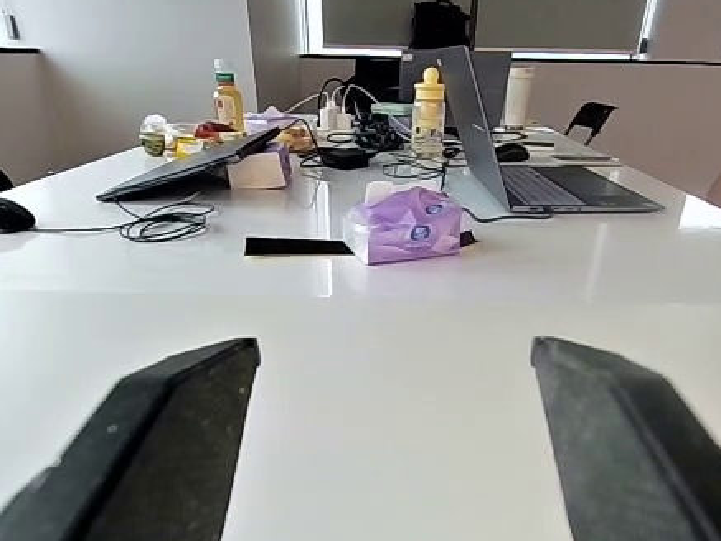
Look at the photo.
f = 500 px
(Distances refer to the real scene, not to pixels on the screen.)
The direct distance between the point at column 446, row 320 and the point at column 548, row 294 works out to 12.2 cm.
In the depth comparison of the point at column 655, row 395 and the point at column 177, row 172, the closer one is the point at column 655, row 395.
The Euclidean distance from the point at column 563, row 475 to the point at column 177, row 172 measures 79.5 cm.
